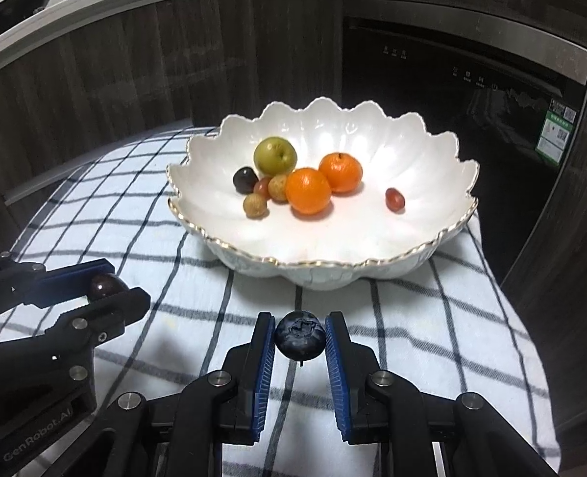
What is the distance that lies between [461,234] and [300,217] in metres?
0.160

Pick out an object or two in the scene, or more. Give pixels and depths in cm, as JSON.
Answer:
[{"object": "blueberry", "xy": [300, 336], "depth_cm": 11.3}]

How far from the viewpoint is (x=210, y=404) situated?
0.066 meters

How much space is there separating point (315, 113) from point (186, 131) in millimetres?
252

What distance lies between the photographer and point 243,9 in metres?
0.546

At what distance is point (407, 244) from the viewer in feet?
0.793

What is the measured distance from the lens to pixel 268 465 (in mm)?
138

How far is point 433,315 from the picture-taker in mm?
202

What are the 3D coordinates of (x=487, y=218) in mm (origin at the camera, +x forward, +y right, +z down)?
(460, 348, -36)

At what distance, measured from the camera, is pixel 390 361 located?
0.180 metres

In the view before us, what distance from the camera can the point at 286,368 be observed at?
0.187 meters

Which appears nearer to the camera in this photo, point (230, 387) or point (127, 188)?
point (230, 387)

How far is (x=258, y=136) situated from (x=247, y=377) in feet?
1.075

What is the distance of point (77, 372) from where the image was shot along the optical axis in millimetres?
76

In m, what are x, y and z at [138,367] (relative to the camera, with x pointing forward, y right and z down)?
(0.188, -0.115, 0.095)

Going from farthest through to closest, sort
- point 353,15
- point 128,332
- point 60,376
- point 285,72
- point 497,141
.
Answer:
point 285,72 > point 353,15 > point 497,141 > point 128,332 > point 60,376

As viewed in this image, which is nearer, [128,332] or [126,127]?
[128,332]

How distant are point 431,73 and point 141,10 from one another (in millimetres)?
612
